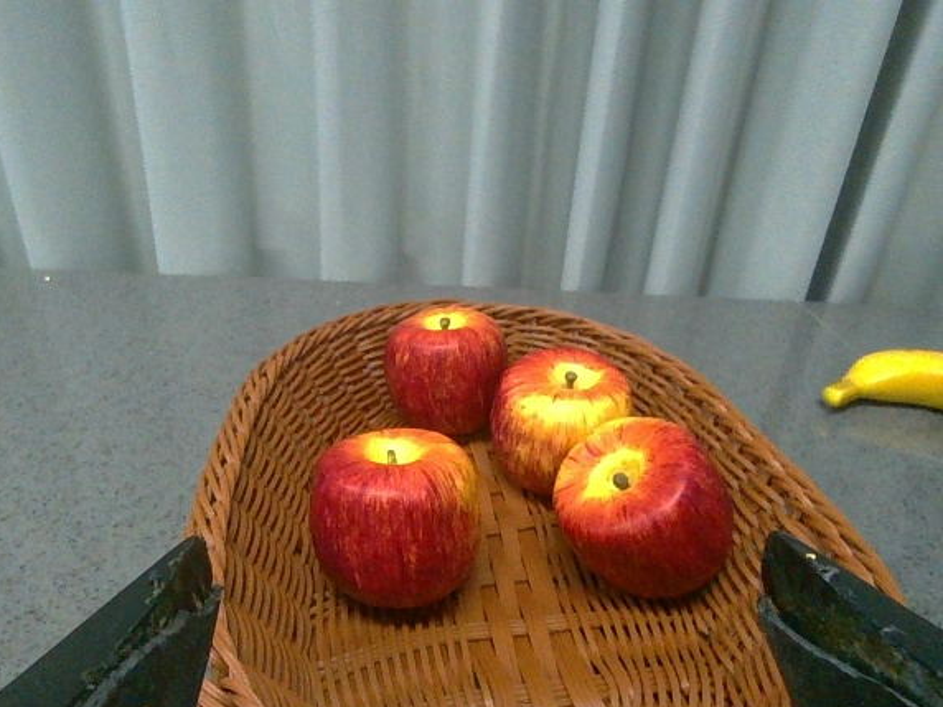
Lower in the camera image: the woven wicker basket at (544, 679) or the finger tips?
In the camera image, the woven wicker basket at (544, 679) appears lower than the finger tips.
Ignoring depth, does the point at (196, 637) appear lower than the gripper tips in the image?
Yes.
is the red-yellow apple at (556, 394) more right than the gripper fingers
yes
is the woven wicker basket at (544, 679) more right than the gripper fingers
yes
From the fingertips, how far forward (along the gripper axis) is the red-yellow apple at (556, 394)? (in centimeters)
Something like 19.3 centimeters.
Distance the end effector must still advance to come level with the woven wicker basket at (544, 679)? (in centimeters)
Looks like 8.4 centimeters.
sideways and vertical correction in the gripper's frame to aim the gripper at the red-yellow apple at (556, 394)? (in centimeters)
It's 5.8 centimeters to the right and 8.1 centimeters down.
